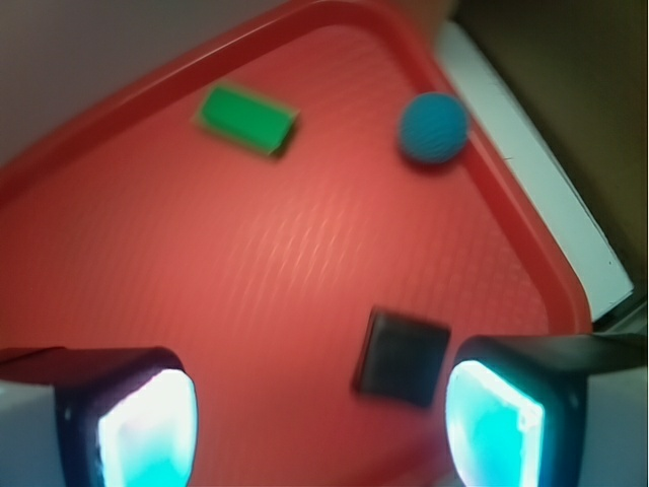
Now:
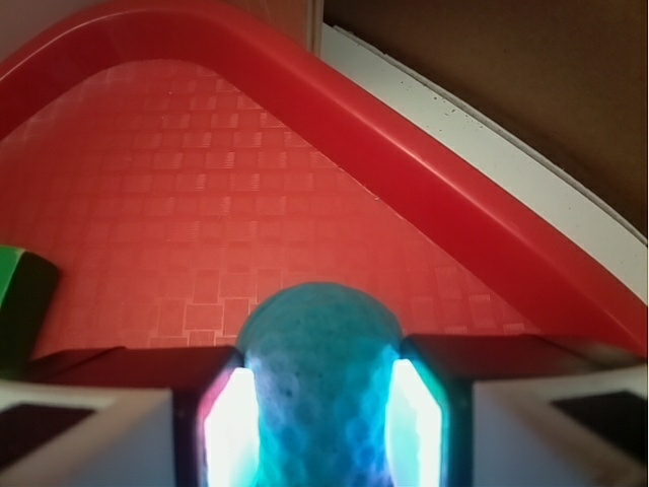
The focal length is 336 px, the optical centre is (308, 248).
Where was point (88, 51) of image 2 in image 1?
[292, 16]
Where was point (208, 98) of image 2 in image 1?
[349, 57]
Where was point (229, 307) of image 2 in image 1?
[340, 161]
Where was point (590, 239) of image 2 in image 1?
[526, 178]
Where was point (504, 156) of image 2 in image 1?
[498, 123]
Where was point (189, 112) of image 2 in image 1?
[338, 63]
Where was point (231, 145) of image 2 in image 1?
[356, 86]
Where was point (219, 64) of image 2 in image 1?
[359, 39]
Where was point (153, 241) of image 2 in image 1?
[312, 125]
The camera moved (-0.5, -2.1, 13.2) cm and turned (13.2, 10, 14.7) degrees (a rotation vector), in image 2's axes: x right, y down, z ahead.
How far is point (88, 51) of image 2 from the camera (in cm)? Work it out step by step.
Match in image 1: (292, 16)
Lens distortion: too large to triangulate
Depth ≈ 11.7 cm
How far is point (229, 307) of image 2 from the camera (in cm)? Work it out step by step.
Match in image 1: (340, 161)
Lens distortion: small
With the camera's turn undone = (340, 161) rotated by (-13.2, -10, -14.7) degrees = (269, 242)
Parallax in y = 242 − 307 = -65 px
Pixels from centre = 242 − 248 = -6 px
Depth = (focal length × move down − pixels from centre × move ahead) / parallax = (336 × (-2.1) − (-6) × 13.2) / (-65) = (-705.6 − (-79.2)) / (-65) = -626.4 / (-65) = 9.6 cm
